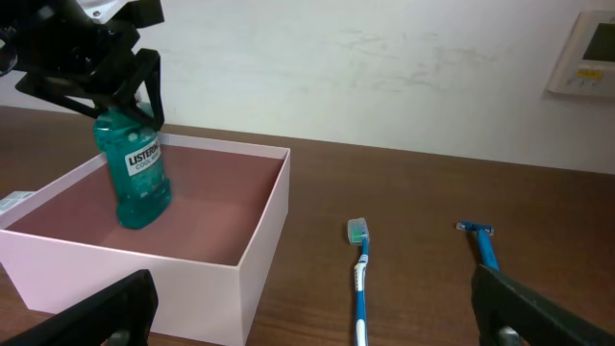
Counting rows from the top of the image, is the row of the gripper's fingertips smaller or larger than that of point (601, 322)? Smaller
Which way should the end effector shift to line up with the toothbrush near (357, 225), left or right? Right
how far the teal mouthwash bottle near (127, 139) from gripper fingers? 28.6 centimeters
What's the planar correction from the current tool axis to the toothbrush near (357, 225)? Right 6.2 centimeters; down 14.2 centimeters
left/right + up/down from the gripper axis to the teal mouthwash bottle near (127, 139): Left 17.9 centimeters; down 2.8 centimeters
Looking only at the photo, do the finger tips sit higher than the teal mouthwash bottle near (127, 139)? No
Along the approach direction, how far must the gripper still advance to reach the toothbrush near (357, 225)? 24.3 centimeters
